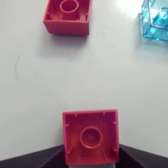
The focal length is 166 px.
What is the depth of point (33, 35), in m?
0.121
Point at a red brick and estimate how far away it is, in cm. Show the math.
Location: (91, 134)
Opposite edges: (89, 111), (92, 164)
Span in pixels = sqrt((92 - 89)^2 + (164 - 111)^2) = 53 px
Physical span: about 3.2 cm
Distance from the camera = focal length * physical span / span in pixels = 166 * 3.2 / 53 = 10.0 cm
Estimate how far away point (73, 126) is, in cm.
10.0
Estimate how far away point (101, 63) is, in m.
0.120
